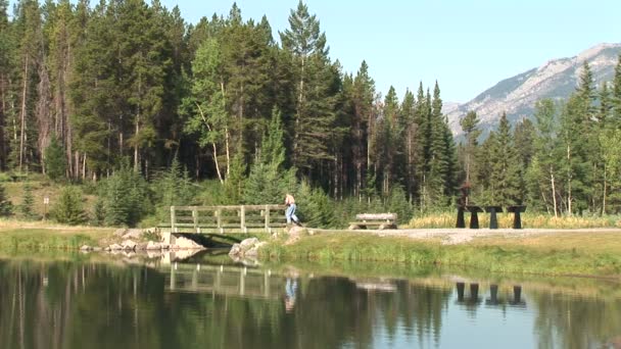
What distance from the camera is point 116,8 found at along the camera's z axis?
245ft

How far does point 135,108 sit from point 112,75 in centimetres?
453

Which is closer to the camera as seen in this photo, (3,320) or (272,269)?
(3,320)

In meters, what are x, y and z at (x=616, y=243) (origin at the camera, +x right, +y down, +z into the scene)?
(12.91, 2.91, 31.47)

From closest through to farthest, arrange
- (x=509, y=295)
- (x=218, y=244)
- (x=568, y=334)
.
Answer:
(x=568, y=334) → (x=509, y=295) → (x=218, y=244)

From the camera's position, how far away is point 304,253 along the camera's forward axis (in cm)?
3822

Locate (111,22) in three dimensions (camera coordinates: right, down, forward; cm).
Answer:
(-1978, -1511, 7425)

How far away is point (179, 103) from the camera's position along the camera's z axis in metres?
79.6

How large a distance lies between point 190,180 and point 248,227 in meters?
28.1

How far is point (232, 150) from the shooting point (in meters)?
74.8

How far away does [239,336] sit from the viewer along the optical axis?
18.7m

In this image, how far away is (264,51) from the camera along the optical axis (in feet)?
242

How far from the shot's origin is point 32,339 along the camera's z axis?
1814cm

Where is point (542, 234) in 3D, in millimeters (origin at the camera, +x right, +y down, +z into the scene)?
(10714, 2755, 34375)

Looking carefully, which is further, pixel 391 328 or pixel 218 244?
pixel 218 244

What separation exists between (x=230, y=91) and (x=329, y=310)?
168 ft

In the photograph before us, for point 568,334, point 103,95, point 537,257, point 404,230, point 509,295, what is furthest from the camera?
point 103,95

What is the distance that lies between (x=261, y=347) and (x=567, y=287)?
1492 cm

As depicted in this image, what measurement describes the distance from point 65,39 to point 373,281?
60172 mm

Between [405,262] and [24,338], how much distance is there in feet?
68.4

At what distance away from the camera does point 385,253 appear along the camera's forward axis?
36.5 meters

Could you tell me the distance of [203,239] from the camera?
48.3m

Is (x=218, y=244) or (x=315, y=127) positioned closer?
(x=218, y=244)
